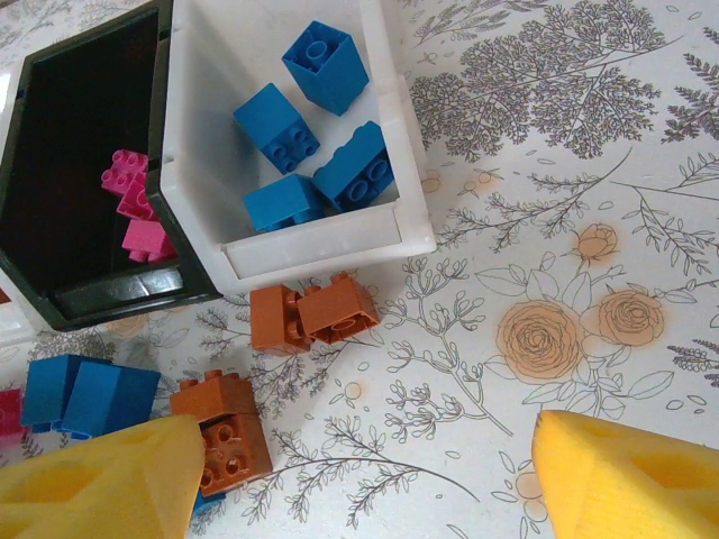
Prompt: Camera distance of the white tray near column 327, row 250?
A. 393 mm
B. 220 mm
Response: B

Prompt: Camera distance of the point at column 681, row 171?
A. 213 mm
B. 414 mm
Response: A

Prompt: Camera distance of the black tray near column 114, row 294?
A. 33 mm
B. 255 mm
C. 129 mm
D. 65 mm
Response: B

Prompt: Camera distance of the point at column 699, row 52?
A. 461 mm
B. 228 mm
Response: B

